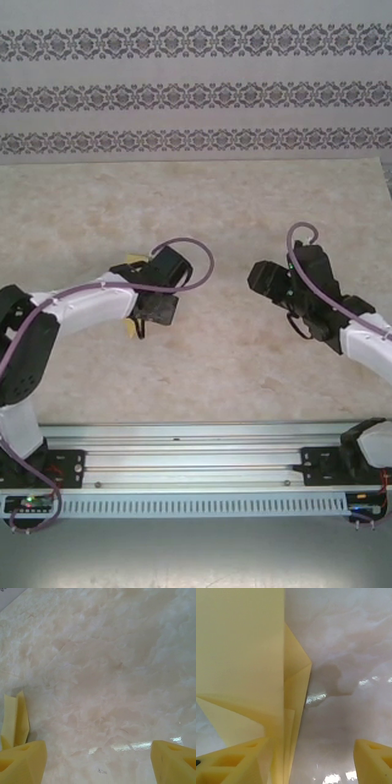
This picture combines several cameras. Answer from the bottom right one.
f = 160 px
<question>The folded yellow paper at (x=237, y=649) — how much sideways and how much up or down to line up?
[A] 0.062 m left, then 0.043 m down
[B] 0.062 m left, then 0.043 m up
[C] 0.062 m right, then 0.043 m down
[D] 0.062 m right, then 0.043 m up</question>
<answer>[B] 0.062 m left, then 0.043 m up</answer>
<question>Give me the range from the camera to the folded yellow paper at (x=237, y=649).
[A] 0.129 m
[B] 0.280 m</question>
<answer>[A] 0.129 m</answer>
